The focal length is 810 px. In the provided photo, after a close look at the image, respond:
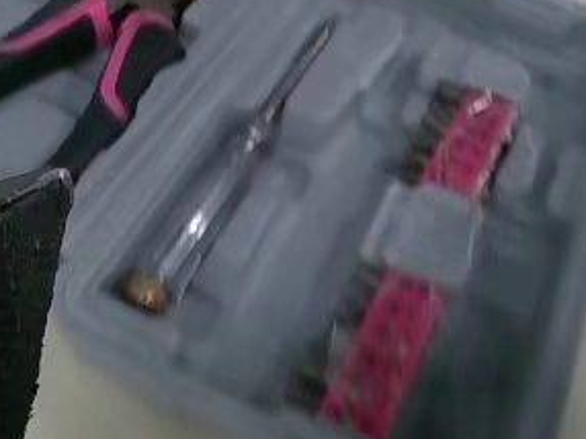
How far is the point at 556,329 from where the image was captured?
0.684 ft

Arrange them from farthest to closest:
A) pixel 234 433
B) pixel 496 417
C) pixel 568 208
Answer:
pixel 568 208 > pixel 496 417 > pixel 234 433

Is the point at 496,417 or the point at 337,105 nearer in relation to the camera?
the point at 496,417

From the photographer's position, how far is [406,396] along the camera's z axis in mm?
199

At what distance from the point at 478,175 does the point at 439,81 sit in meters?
0.04

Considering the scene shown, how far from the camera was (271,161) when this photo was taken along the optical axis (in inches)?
9.34

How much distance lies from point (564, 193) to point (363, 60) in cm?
7.5

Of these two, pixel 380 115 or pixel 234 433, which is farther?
pixel 380 115

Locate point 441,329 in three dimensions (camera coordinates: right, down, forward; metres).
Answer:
(0.038, 0.028, 0.213)

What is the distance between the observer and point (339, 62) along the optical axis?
26.0 centimetres

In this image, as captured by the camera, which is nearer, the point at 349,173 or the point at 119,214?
the point at 119,214

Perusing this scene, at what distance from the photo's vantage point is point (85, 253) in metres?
0.20

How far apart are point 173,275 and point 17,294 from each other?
0.12 meters

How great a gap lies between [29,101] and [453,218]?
5.05 inches

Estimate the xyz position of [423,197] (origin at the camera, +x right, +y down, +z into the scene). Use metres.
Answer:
(0.037, -0.007, 0.229)

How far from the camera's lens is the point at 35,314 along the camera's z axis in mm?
90

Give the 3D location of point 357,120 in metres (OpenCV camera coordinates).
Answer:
(0.020, -0.032, 0.252)

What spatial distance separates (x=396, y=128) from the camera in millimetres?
253

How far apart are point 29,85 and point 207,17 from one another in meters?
0.06

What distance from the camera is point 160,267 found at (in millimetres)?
206

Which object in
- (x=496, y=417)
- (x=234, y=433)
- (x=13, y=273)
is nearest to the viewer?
(x=13, y=273)

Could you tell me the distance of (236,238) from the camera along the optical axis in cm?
21.9

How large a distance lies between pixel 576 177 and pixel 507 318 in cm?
5.6
